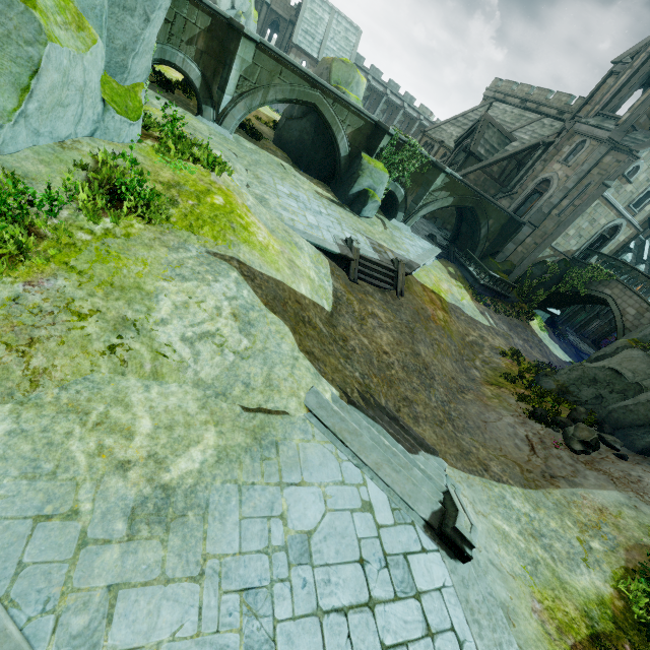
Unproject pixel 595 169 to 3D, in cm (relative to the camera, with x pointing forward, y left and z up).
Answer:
(2512, -2092, 1205)

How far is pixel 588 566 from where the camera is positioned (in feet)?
27.1

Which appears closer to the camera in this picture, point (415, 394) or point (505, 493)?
point (505, 493)

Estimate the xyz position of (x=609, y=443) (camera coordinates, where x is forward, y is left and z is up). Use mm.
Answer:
(12336, -10813, -4491)

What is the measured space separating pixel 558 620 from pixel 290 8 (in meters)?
60.6

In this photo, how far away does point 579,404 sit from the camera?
1566cm

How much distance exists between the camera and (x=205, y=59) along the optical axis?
16703 millimetres

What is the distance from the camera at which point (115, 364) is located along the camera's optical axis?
5.39 metres

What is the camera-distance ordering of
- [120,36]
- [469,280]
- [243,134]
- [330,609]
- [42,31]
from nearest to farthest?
1. [330,609]
2. [42,31]
3. [120,36]
4. [243,134]
5. [469,280]

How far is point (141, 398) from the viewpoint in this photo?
526 cm

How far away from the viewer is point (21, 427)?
165 inches

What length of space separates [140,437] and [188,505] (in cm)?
123

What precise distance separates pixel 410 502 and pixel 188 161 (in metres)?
11.4

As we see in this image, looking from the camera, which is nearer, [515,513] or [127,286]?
[127,286]

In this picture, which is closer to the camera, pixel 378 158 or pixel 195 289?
pixel 195 289

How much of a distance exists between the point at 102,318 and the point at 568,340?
1631 inches

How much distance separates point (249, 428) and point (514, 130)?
136 feet

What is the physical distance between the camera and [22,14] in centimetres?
567

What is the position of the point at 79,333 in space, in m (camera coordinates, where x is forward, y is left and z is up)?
(5.22, 3.94, -0.14)

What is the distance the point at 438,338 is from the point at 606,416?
24.1 ft

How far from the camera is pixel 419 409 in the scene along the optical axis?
10891 millimetres

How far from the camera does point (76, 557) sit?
11.8 feet

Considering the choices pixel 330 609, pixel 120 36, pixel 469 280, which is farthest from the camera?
pixel 469 280
